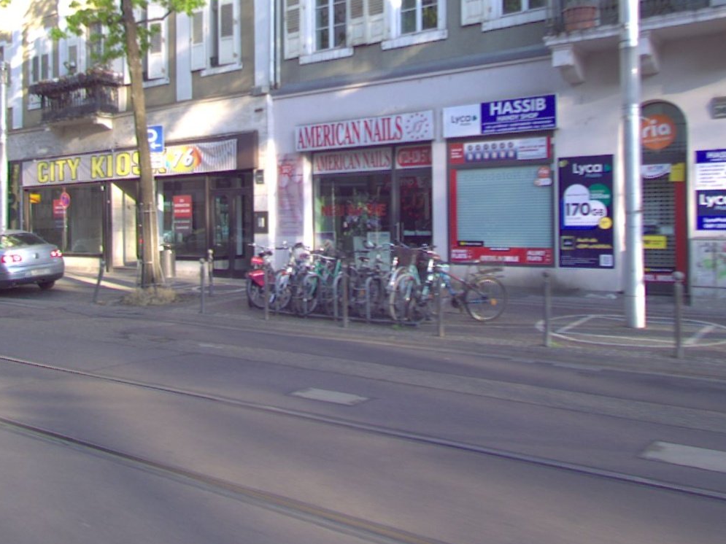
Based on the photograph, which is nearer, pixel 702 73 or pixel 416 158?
pixel 702 73

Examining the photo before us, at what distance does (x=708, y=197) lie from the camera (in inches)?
486

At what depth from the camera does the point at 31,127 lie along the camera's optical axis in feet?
76.2

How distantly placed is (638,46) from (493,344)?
18.7ft

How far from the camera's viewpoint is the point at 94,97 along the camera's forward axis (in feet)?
65.6

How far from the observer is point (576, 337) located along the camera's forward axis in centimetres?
976

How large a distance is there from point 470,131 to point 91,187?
39.8 feet

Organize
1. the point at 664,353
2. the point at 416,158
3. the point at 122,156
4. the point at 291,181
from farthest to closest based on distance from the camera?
the point at 122,156 > the point at 291,181 > the point at 416,158 > the point at 664,353

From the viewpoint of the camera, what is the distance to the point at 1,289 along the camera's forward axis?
51.0 feet

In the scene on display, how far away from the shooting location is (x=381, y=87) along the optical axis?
15.6 metres

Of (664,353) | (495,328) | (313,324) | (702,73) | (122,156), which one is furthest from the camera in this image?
(122,156)

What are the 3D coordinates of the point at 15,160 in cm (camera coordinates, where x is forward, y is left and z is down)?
(2331, 1164, -363)

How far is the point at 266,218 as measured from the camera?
56.8ft

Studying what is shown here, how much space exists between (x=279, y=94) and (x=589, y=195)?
7677 millimetres

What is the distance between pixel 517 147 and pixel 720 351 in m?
6.33

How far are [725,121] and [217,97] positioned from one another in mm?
11327

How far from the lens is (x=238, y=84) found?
18.0 metres

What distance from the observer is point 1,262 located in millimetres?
15384

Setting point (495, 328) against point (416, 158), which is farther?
point (416, 158)

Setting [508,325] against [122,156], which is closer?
[508,325]

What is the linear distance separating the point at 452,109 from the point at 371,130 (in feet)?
6.25

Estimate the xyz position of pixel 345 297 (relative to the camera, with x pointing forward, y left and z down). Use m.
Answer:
(10.97, 0.29, 0.36)

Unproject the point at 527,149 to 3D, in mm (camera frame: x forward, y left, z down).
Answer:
(13933, -3064, -2252)
